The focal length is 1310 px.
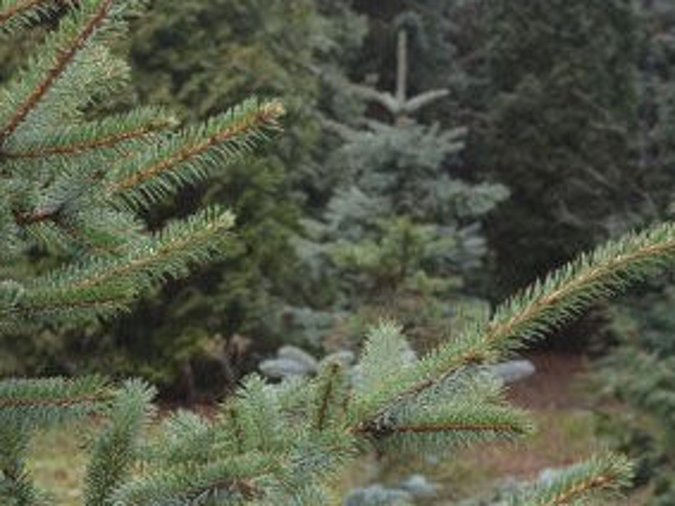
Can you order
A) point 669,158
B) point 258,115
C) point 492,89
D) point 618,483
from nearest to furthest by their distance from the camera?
point 618,483 < point 258,115 < point 669,158 < point 492,89

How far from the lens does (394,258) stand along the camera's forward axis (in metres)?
8.39

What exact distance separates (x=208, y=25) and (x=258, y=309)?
325 cm

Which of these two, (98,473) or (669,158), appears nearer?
(98,473)

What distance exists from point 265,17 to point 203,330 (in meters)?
3.73

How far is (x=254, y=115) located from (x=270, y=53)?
1274cm

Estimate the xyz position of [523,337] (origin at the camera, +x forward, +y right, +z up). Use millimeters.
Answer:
(1879, 264, -121)

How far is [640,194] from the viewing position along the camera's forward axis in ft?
65.8

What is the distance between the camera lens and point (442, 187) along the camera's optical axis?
37.6 feet

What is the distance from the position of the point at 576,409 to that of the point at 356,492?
512 inches

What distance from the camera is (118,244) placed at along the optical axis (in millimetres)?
2085

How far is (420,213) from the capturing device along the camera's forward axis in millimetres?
11324

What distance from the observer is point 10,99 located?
1893 millimetres

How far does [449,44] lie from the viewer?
24.3 metres

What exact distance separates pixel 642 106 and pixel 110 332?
13729 millimetres

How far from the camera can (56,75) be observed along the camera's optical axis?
1.88m

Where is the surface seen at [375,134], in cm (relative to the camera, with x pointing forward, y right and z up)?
(1139, 32, 102)

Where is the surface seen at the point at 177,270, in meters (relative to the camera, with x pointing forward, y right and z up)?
(2.14, -0.26, -0.03)

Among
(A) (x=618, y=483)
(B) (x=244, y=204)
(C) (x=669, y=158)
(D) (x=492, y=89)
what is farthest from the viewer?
(D) (x=492, y=89)

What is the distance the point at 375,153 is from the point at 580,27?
11218 millimetres

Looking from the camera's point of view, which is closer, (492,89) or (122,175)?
(122,175)

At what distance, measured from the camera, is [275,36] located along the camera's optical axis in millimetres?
14805

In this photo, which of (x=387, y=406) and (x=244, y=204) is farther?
(x=244, y=204)
